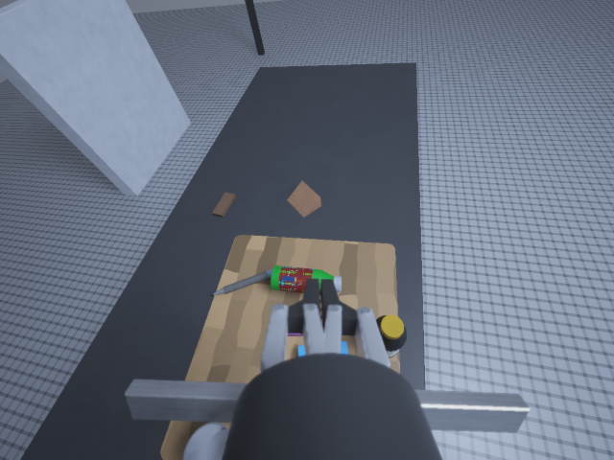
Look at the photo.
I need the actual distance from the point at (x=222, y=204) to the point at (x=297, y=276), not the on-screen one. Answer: ~31 centimetres.
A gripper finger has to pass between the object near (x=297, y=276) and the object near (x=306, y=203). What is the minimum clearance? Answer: ~15 centimetres.
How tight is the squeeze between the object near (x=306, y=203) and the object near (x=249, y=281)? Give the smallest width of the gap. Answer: ~15 centimetres.
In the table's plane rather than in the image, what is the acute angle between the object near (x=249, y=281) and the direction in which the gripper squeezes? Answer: ~21°.
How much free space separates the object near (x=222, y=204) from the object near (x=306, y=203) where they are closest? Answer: ~14 centimetres.
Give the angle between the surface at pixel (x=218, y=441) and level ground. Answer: ~0°.
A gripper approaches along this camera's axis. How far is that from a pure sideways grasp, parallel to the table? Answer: ~55°.
